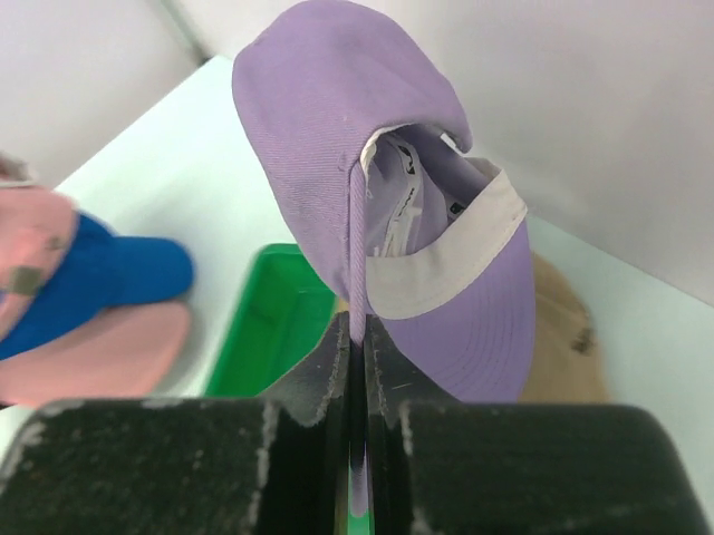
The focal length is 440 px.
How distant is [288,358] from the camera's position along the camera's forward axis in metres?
0.399

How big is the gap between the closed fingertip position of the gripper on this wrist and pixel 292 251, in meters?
0.251

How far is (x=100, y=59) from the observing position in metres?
0.709

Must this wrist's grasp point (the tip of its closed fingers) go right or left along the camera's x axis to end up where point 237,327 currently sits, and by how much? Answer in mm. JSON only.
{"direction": "left", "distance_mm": 103}

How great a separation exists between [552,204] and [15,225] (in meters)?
0.413

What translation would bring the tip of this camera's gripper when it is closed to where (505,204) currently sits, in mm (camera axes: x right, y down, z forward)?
(70, -48, 59)

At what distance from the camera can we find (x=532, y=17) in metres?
0.241

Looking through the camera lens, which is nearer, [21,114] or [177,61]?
[21,114]

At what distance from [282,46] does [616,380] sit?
0.308m

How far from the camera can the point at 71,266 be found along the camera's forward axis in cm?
34.8

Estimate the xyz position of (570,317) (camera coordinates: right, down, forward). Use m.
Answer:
(0.142, 0.032, 0.296)

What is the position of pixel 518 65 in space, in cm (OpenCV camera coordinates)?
(9.9, -13.1, 27.5)

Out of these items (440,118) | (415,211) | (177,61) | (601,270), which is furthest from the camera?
(177,61)

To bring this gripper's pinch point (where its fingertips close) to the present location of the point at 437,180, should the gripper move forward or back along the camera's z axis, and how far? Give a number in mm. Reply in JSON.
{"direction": "forward", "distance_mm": 62}

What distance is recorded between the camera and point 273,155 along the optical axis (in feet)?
0.445

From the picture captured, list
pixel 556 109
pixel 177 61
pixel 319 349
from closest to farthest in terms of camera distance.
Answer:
pixel 319 349
pixel 556 109
pixel 177 61

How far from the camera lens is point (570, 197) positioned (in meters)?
0.333

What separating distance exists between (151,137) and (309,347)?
18.99 inches

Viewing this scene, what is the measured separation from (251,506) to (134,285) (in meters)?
0.434

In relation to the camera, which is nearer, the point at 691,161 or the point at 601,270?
the point at 691,161

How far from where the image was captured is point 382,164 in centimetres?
18.6

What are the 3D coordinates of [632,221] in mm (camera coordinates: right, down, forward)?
(189, -35, 303)

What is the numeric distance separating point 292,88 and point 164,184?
0.533 meters

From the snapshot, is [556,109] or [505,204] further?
[556,109]

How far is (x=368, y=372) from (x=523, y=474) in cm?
6.2

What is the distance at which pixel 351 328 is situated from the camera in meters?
0.121

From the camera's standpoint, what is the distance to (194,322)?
0.462 m
